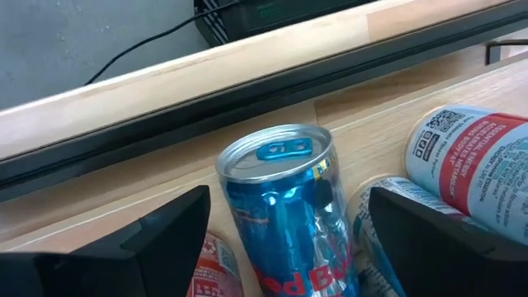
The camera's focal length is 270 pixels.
Question: How much approach distance remains between the fingertips and the red-and-white can at pixel [466, 152]?
Answer: ~2.2 centimeters.

Question: In tool terms, how much left/right and up/down until the tool tip points at the red-and-white can at pixel [466, 152]?
Answer: 8.5 centimeters right; 1.2 centimeters up.

Question: Looking at this frame, how far are the fingertips from the blue canned beverage at pixel [277, 167]?
Answer: ~1.7 centimeters.

